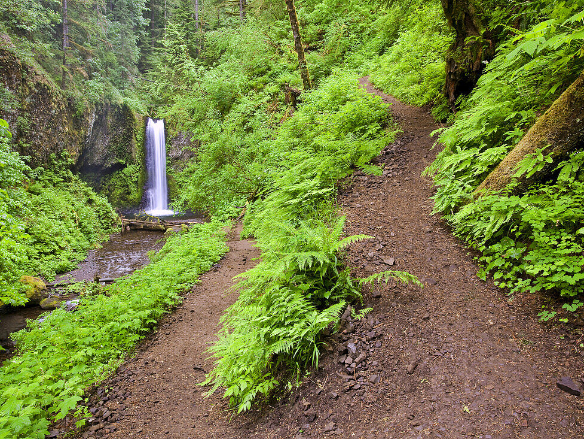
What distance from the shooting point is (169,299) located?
650 cm

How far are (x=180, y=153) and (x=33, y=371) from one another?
58.1 feet

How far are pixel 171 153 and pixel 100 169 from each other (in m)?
4.70

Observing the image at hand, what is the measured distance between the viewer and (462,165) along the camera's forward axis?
475 cm

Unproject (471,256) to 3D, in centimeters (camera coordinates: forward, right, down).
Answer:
(397, 245, 50)

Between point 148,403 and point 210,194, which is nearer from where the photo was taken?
point 148,403

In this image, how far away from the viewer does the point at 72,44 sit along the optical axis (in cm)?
1892

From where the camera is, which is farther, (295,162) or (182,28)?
(182,28)

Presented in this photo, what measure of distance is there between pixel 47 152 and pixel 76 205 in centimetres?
336

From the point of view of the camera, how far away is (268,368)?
140 inches

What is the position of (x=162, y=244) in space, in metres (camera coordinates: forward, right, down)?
(13.36, -6.13, 1.19)

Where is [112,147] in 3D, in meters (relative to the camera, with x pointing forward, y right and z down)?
(19.47, -12.40, -4.95)

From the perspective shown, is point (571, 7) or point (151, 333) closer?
point (571, 7)

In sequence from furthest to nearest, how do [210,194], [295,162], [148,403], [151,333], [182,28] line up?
[182,28] → [210,194] → [295,162] → [151,333] → [148,403]

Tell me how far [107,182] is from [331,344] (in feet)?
69.7

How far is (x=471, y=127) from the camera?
5.06 m

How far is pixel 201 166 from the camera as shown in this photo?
1480 cm

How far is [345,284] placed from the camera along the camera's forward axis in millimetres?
3765

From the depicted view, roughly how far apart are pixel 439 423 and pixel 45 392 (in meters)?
5.15

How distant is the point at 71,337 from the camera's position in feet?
17.5

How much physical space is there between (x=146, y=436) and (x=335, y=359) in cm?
270

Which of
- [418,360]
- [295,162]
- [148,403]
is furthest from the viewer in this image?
[295,162]

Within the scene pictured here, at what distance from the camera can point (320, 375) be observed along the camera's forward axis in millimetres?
3097
